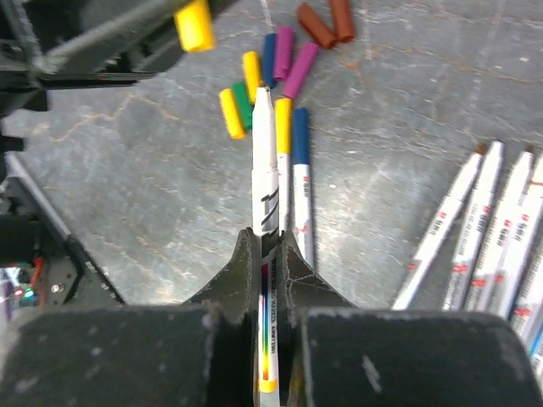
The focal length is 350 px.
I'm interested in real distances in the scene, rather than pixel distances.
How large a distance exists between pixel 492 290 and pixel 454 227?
0.132 feet

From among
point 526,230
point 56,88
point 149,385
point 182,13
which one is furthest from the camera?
point 526,230

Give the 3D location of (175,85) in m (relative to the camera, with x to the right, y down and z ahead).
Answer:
(-0.091, -0.112, 0.333)

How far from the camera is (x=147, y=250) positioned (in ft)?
1.119

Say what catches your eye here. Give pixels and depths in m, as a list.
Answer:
- white pen (266,165): 0.126 m

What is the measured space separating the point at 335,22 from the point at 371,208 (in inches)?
5.25

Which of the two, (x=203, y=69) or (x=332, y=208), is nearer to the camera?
(x=332, y=208)

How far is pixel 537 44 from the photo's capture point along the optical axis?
194 mm

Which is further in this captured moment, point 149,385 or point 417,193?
point 417,193

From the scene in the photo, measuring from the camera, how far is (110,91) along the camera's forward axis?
1.254ft

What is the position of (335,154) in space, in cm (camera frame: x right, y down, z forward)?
(4.6, -3.5, 25.1)

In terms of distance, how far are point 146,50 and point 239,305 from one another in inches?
4.47

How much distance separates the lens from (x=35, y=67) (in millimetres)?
123

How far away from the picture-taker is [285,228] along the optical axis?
0.862ft

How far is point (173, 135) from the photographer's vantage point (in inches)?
13.04

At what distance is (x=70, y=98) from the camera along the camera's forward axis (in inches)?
16.58

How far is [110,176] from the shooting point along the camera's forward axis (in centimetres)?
37.5
